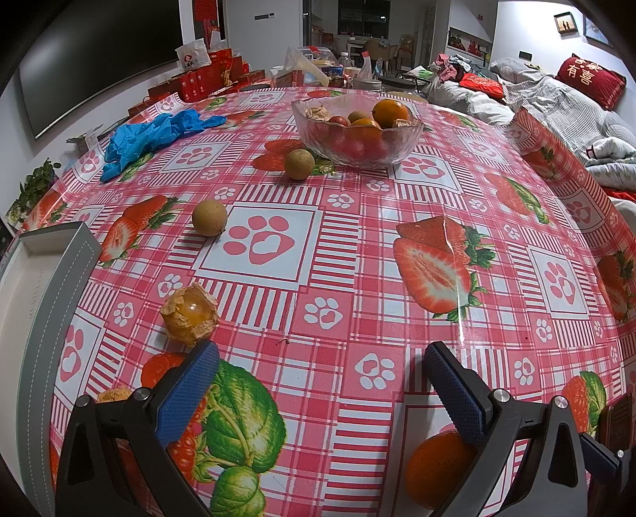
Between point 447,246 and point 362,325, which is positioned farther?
point 447,246

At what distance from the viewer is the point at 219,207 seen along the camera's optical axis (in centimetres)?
14.9

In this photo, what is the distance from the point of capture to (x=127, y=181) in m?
0.22

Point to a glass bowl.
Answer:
(408, 139)

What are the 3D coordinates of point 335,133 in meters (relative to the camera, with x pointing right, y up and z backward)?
(0.013, 0.118, -0.185)

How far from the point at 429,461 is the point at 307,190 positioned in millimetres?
191

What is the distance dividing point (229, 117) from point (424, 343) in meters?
0.41

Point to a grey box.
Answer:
(40,318)

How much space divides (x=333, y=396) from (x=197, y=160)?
0.877 feet

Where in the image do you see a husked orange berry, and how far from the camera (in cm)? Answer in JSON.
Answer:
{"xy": [191, 316], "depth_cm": 10.1}

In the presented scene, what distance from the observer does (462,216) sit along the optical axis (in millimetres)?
175

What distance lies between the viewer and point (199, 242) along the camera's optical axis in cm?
15.7

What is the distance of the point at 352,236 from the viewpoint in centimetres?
15.9

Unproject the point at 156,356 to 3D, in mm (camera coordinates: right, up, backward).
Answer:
(-91, -47, -108)

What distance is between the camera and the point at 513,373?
100 millimetres

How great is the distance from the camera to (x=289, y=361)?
0.11m

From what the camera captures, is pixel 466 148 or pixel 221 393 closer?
pixel 221 393

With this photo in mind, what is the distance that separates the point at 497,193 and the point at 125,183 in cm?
43.7

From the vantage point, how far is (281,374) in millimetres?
107
